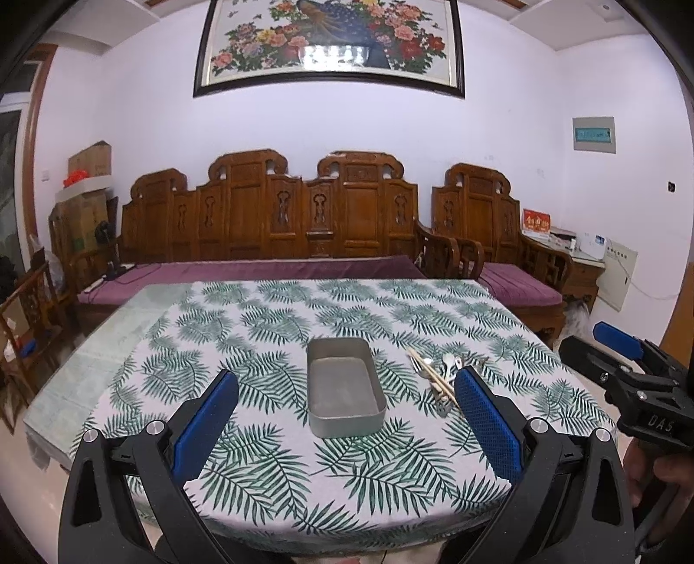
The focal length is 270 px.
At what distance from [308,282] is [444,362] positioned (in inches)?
22.52

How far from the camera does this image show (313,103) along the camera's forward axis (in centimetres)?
133.1

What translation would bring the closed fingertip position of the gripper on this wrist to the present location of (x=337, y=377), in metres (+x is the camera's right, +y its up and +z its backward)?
(-0.018, -0.128, -0.381)

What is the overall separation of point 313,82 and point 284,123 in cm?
33.9

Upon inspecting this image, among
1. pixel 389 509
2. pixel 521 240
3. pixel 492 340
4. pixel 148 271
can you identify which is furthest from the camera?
pixel 521 240

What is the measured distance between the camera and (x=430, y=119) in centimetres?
139.2

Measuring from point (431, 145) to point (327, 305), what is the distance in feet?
4.39

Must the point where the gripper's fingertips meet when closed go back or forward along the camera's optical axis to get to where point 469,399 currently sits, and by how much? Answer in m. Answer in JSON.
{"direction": "back", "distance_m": 0.031}

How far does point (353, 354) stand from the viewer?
56.5cm

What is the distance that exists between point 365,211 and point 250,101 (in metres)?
1.06

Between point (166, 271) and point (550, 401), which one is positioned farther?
point (166, 271)

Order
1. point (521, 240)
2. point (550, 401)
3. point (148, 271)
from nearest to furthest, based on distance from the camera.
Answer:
point (550, 401), point (148, 271), point (521, 240)

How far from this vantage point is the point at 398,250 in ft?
5.25

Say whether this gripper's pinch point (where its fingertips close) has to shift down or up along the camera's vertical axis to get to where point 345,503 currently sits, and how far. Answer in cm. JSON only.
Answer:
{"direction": "down", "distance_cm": 24.3}

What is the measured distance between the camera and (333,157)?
1.46 meters

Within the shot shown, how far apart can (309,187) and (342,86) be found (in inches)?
28.26

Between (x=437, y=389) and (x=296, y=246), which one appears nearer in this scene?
(x=437, y=389)

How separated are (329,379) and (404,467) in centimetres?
23.0

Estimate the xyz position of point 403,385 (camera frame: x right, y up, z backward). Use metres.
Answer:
(0.111, -0.178, -0.494)

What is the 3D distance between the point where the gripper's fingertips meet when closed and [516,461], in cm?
9.1

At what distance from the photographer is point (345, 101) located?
1335 mm

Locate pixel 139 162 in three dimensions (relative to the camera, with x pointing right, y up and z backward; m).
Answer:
(-1.543, 0.986, -1.344)

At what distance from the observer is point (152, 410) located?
376 mm

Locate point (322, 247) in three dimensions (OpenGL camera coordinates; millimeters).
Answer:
(-145, 281, -1570)

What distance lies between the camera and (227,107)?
50.68 inches

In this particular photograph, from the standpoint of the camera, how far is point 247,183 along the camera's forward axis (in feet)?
4.81

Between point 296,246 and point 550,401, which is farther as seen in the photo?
point 296,246
